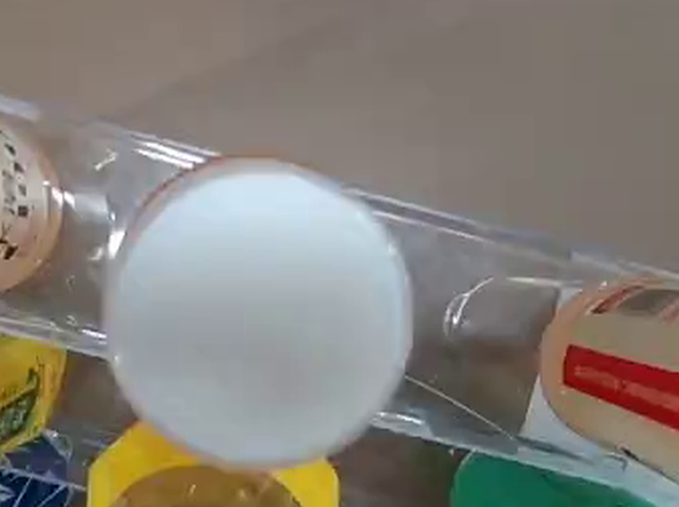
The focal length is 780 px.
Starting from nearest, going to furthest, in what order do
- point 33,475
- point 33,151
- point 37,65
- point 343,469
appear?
point 33,151 → point 33,475 → point 343,469 → point 37,65

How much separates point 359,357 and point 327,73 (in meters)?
0.40

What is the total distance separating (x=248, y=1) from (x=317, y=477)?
14.06 inches

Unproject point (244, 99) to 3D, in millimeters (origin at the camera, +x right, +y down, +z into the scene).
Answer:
(-58, -92, 472)

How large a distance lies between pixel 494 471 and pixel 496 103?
9.17 inches

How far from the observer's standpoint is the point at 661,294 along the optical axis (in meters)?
0.26

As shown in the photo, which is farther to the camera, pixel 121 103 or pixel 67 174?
pixel 121 103

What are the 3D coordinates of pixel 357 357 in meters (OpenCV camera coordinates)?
(0.002, 0.013, 0.097)

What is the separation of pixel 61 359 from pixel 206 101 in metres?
0.19

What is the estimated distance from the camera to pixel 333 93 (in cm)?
47.9

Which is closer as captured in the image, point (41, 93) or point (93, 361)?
point (93, 361)

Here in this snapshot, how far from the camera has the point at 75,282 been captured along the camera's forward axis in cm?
27.0

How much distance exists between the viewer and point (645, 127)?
503 mm

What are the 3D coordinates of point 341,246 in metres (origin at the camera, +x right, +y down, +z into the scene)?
(0.000, -0.001, 0.097)

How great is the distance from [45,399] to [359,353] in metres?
0.28

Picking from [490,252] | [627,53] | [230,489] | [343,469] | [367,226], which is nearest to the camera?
[367,226]

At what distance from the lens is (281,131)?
47.5cm

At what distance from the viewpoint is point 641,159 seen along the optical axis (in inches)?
19.78

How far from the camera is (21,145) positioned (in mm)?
240

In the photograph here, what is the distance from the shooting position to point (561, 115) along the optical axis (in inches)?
19.52

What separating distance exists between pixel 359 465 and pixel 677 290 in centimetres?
20.9

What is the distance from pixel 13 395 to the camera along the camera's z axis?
0.907 feet

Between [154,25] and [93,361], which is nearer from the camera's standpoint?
[93,361]
